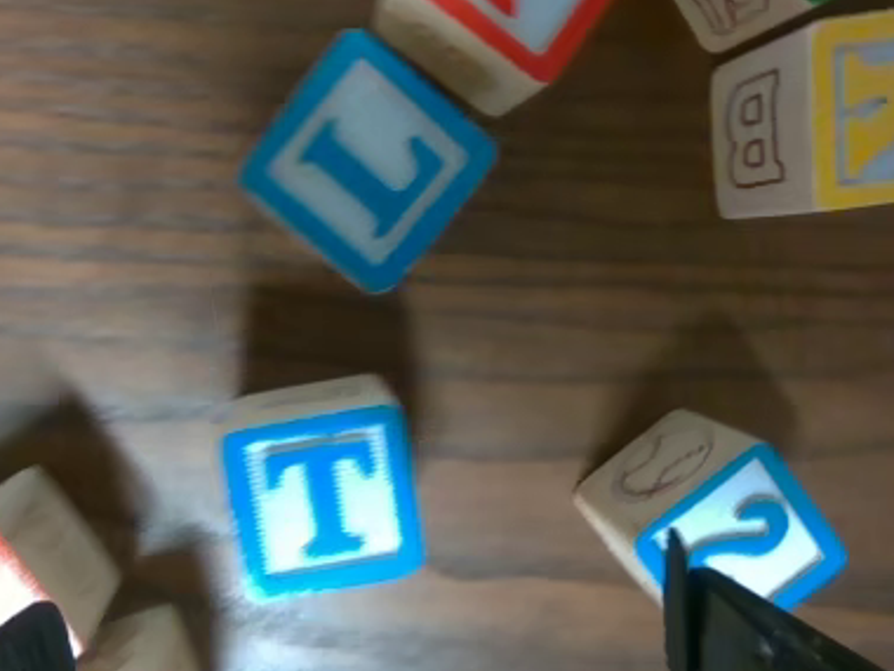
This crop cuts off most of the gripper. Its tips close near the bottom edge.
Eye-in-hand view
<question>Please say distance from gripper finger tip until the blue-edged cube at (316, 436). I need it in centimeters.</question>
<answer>Approx. 3.9 cm</answer>
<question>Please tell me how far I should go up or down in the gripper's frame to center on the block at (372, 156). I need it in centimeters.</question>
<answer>Up by 5.2 cm</answer>
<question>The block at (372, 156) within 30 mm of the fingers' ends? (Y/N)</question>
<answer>N</answer>
